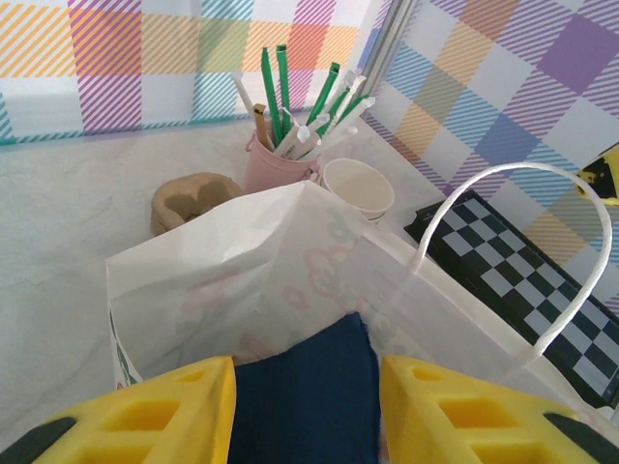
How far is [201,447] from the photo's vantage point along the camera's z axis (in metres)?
0.067

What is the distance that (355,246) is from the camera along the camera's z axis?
0.214m

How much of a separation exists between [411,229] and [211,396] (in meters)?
0.590

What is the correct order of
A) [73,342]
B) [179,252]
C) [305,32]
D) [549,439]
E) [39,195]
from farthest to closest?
[305,32], [39,195], [73,342], [179,252], [549,439]

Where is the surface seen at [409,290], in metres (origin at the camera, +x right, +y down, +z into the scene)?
(0.057, 0.031, 0.205)

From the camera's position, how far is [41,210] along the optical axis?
45.0 centimetres

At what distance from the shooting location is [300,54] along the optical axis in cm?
72.5

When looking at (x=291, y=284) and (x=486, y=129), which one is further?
(x=486, y=129)

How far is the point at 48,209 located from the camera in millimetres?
455

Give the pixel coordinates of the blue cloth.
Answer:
(305,387)

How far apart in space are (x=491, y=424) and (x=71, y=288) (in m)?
0.433

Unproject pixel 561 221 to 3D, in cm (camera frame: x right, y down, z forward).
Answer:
(45.9, -2.0, 67.1)

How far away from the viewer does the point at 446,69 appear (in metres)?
0.756

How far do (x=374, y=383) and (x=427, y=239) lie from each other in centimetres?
9.1

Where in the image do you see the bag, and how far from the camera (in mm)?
(222, 260), 185 mm

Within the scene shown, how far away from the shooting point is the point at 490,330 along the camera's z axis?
18.4 cm

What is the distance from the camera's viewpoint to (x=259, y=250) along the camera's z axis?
0.697ft

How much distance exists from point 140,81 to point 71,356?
16.24 inches

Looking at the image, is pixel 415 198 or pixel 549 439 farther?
pixel 415 198
